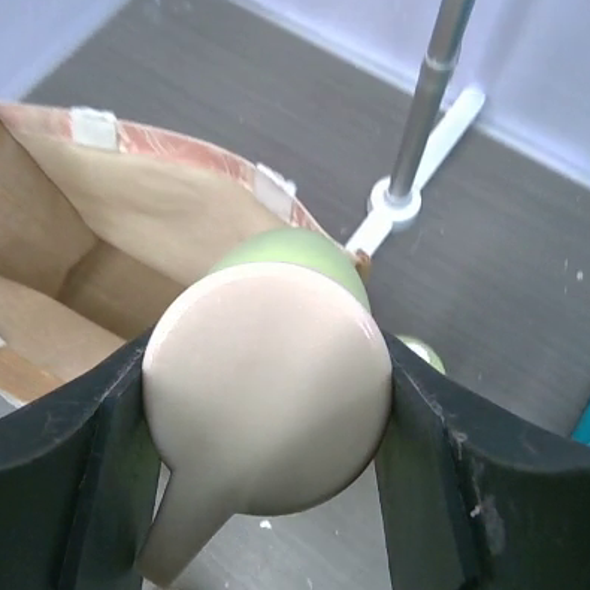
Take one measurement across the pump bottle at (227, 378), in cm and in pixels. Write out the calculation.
Actual size: about 4.8 cm
Endpoints: (182, 293), (297, 511)
Size in pixels = sqrt((297 - 182)^2 + (511 - 293)^2) = 246 px
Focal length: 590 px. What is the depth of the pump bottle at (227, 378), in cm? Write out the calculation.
Depth = focal length * actual size / size in pixels = 590 * 4.8 / 246 = 11.5 cm
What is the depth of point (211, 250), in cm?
55.1
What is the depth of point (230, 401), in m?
0.113
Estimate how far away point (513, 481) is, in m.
0.055
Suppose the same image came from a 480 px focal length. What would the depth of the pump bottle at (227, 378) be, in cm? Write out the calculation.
Depth = focal length * actual size / size in pixels = 480 * 4.8 / 246 = 9.4 cm
